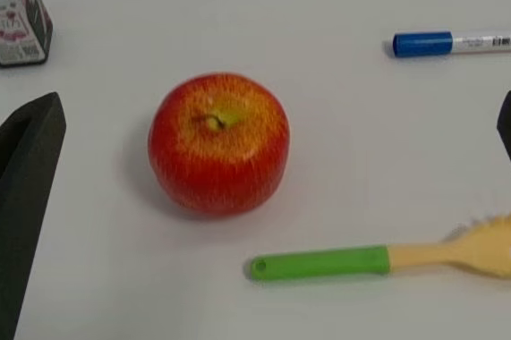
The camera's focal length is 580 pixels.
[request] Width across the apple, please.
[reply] Just about 7.4 cm.
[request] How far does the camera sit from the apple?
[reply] Roughly 30.2 cm from the viewpoint.
